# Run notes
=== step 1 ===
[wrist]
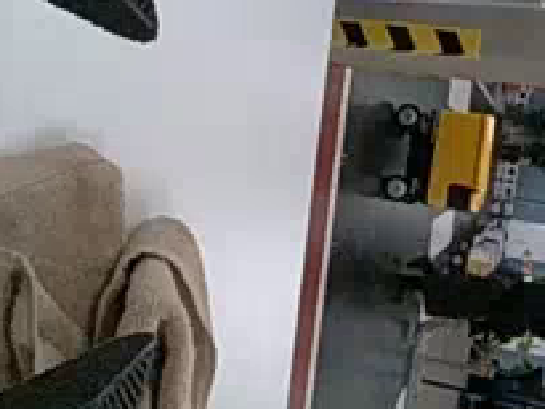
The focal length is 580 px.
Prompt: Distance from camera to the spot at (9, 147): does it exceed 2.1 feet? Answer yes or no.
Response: no

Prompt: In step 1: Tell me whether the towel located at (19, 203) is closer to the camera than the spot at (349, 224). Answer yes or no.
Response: yes

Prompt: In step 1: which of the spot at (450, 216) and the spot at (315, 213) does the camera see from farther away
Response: spot at (450, 216)

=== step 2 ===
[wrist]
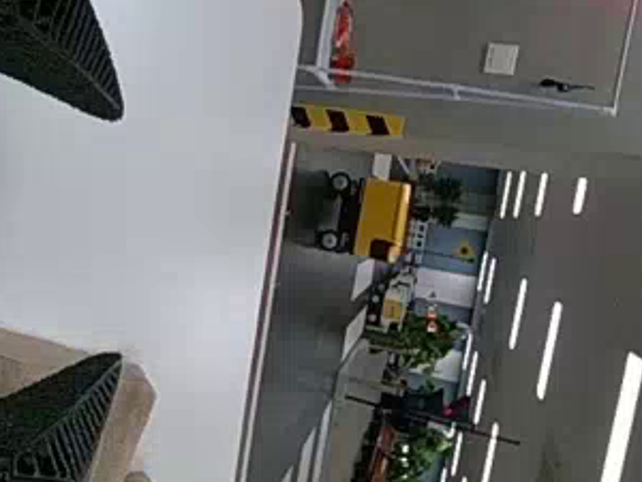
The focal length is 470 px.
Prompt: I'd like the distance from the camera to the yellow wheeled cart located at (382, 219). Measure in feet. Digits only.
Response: 13.6

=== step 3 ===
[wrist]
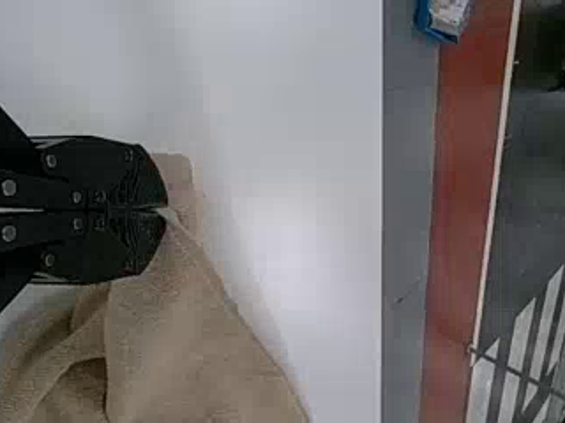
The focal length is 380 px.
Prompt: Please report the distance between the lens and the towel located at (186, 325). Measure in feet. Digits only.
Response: 1.2

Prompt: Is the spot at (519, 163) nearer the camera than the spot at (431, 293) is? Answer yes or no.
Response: no

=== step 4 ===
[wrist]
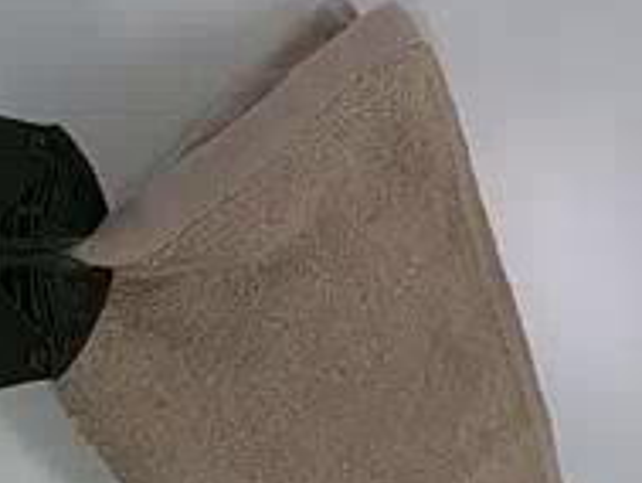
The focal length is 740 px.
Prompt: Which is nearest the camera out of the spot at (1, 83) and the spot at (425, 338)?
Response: spot at (1, 83)

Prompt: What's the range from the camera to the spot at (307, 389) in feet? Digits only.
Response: 1.0

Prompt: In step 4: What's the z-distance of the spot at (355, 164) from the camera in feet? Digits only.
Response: 0.9

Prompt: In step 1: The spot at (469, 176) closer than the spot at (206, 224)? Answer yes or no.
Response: no

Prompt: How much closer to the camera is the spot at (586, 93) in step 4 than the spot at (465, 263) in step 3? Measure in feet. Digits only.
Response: 8.1

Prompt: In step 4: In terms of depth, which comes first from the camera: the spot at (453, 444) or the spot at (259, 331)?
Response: spot at (259, 331)

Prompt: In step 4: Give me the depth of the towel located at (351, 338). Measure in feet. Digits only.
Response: 1.0

